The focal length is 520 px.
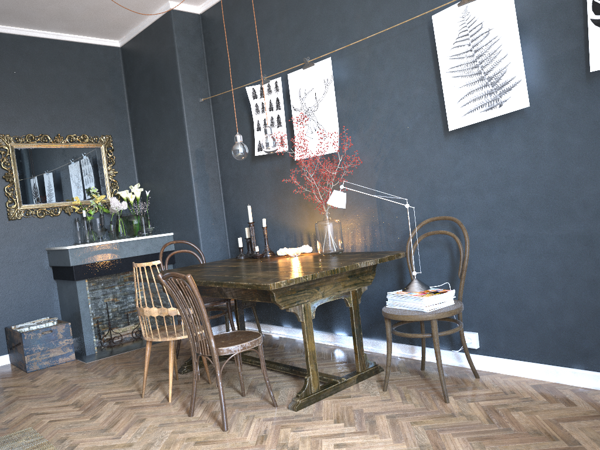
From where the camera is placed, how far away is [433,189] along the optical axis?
3.17 metres

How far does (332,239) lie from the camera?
136 inches

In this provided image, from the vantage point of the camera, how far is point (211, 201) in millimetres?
4797

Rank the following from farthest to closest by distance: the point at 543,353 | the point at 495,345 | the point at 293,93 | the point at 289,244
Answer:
1. the point at 289,244
2. the point at 293,93
3. the point at 495,345
4. the point at 543,353

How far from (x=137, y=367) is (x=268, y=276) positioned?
5.92ft

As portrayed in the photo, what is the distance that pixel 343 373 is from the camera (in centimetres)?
327

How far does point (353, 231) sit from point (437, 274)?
73cm

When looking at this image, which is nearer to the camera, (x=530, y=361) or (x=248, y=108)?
(x=530, y=361)

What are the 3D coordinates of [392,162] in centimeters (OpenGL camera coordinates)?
(60, 46, -338)

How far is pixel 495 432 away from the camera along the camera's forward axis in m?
2.25

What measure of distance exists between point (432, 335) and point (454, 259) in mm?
641

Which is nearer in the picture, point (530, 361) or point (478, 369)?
point (530, 361)

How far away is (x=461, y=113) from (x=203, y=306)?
1.74m

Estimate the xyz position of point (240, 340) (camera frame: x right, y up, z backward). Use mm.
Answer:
(-319, -573, -2785)

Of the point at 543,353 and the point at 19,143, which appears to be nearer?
the point at 543,353

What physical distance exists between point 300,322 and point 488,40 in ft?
8.29

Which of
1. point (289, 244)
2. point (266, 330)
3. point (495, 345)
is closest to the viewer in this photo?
point (495, 345)

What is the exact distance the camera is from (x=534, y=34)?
8.63 feet

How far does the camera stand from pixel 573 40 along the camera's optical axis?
2.50 meters

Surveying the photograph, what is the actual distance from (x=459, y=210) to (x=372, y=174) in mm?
693

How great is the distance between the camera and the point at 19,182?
4.72m

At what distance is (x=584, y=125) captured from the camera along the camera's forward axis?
2.51 metres

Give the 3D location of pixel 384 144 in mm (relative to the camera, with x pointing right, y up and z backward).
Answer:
(556, 583, -3410)
